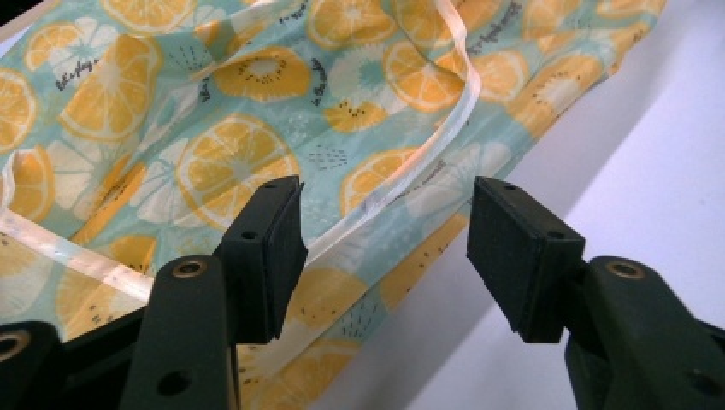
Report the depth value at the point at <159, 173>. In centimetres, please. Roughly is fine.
Estimated at 16 centimetres.

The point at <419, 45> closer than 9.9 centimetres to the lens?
Nope.

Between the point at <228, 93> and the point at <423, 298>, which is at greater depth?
The point at <228, 93> is further away.

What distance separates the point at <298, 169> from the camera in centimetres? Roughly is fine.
I'd estimate 17 centimetres.

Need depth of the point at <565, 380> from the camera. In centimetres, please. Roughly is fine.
It's roughly 13 centimetres from the lens.

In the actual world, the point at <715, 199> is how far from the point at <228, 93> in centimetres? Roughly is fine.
Approximately 22 centimetres.

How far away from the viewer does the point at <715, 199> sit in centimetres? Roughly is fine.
That's 15 centimetres.

